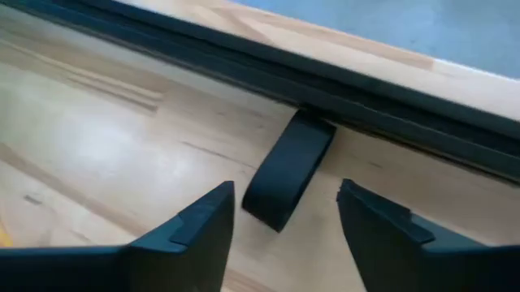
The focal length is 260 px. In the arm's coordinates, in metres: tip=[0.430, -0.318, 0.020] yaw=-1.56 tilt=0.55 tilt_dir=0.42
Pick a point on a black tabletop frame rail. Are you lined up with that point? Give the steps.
Black tabletop frame rail: at (244, 69)
Spot straight below the gripper: (290, 190)
Error right in the image ≈ -0.020 m
Error up in the image ≈ 0.055 m
Image right, in the arm's axes = (cos(yaw), sin(yaw)) = (cos(-1.56), sin(-1.56)) = (0.011, -1.000)
Image up, in the arm's axes = (-sin(yaw), cos(yaw)) = (1.000, 0.011)
Move = error right * image right + error up * image up = -0.020 * (0.011, -1.000) + 0.055 * (1.000, 0.011) = (0.055, 0.021) m
Goal = tip + move = (0.430, -0.318) + (0.055, 0.021) = (0.485, -0.297) m
Length of the move = sqrt(0.055^2 + 0.021^2) = 0.059 m
Lined up (within 0.02 m)? 0.059 >= 0.02, so no
